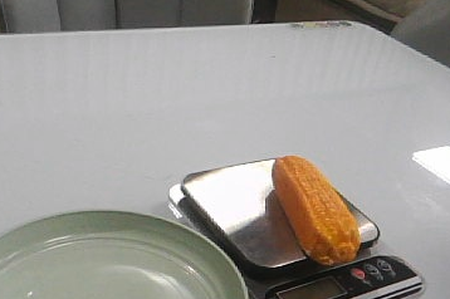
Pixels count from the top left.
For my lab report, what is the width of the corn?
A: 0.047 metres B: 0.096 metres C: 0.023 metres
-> A
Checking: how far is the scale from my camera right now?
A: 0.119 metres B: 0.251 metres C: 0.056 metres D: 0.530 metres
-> D
